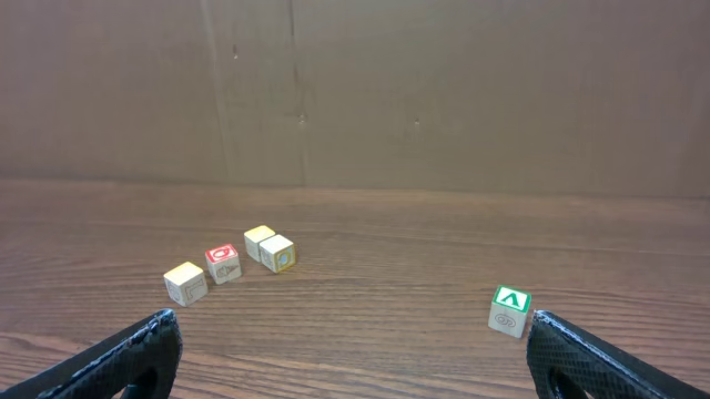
Does the block near (511, 300) appear to the left or to the right of the red-faced cube near (223, 256) in the frame? Answer: Right
Look at the block near (511, 300): is the picture cube near (277, 248) to its left or its right in the photo? Answer: Left
I'm curious, is the picture cube near (277, 248) wider than 5.3 centimeters? Answer yes or no. Answer: No
Compared with 7 centimeters, is the red-faced cube near (223, 256) wider? Answer yes or no. Answer: No
